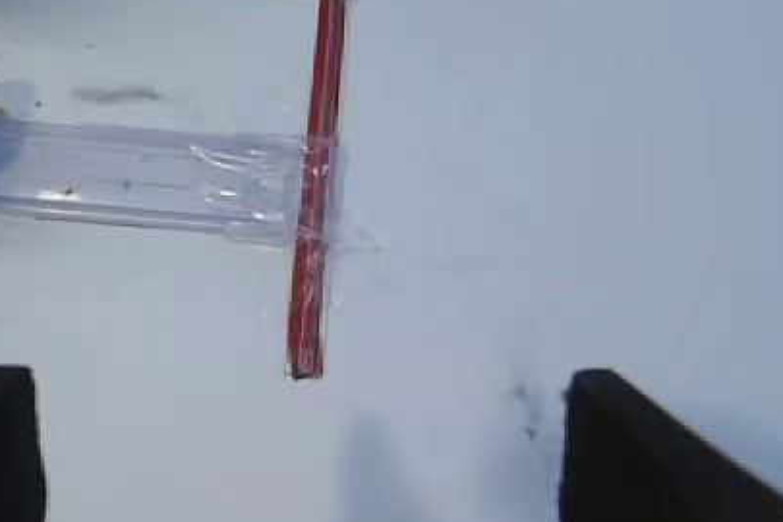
the red strip offset from gripper (L/R) (cm; use signs: + is right) = +0.3
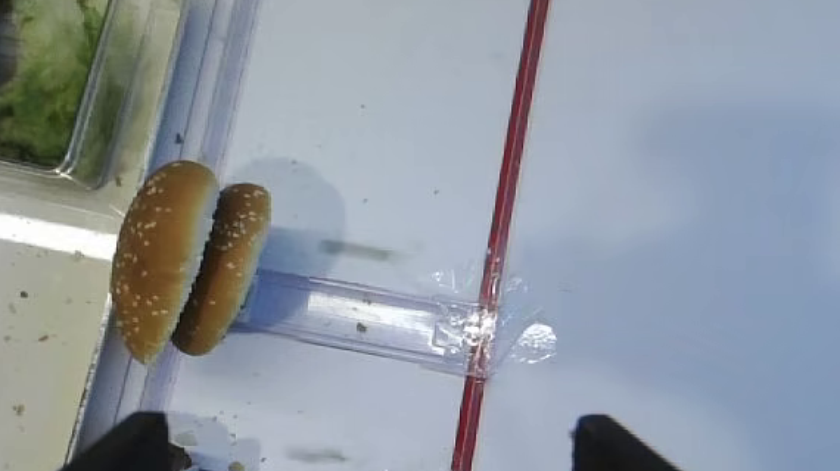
the red strip offset from gripper (L/R) (cm; use signs: + is right) = +5.0
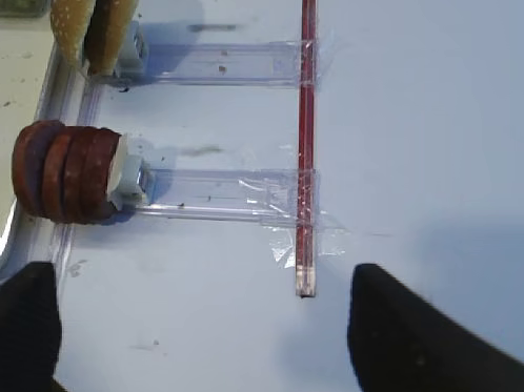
the red strip offset from gripper (L/R) (cm; use signs: + is right) = +7.5
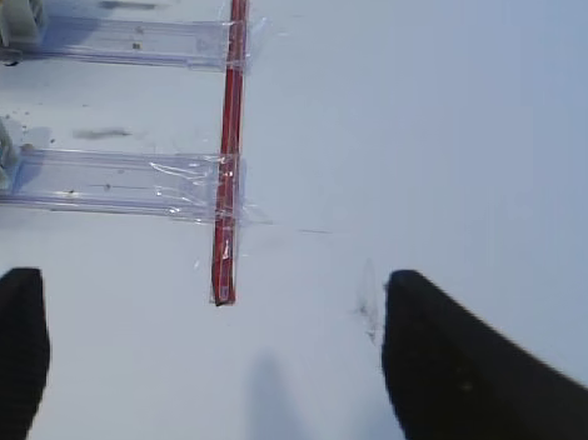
the red strip offset from gripper (L/R) (cm; positive means right) = +1.3
